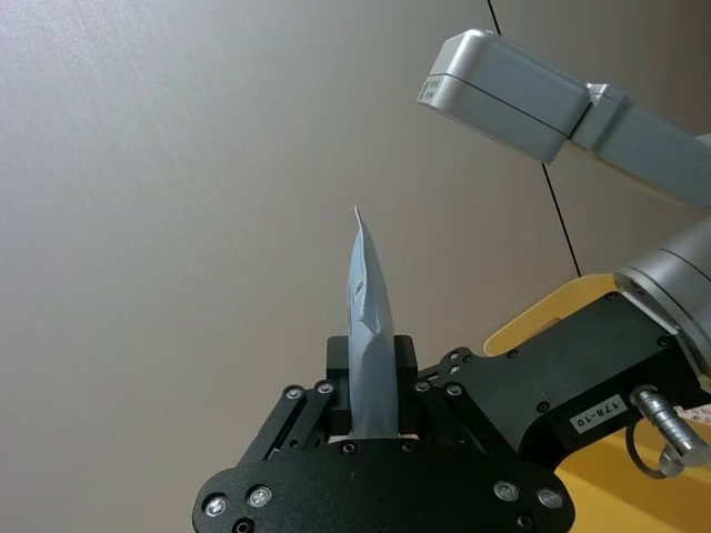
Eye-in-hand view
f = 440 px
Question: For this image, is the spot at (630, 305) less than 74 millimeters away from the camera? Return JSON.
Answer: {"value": false}

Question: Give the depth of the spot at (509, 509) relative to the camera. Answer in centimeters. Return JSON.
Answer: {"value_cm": 9.6}

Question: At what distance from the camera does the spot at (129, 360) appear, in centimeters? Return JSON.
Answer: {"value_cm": 37.0}

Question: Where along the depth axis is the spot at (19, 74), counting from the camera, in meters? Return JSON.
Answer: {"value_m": 0.332}

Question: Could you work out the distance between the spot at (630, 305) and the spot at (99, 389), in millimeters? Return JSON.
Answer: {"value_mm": 385}

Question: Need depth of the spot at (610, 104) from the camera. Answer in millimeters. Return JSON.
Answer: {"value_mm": 125}

